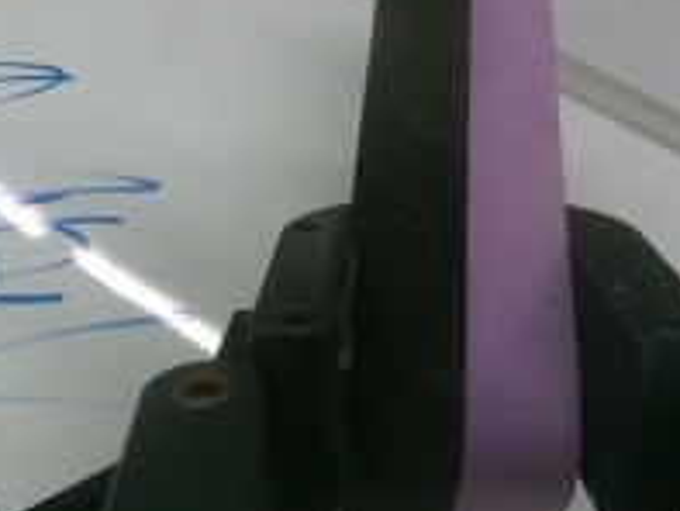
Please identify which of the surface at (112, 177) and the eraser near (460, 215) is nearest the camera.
The eraser near (460, 215)
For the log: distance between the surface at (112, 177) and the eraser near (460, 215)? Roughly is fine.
~12 cm
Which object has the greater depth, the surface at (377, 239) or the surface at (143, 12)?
The surface at (143, 12)
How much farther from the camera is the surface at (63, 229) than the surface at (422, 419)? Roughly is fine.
~10 cm
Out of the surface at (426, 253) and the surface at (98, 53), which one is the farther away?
The surface at (98, 53)
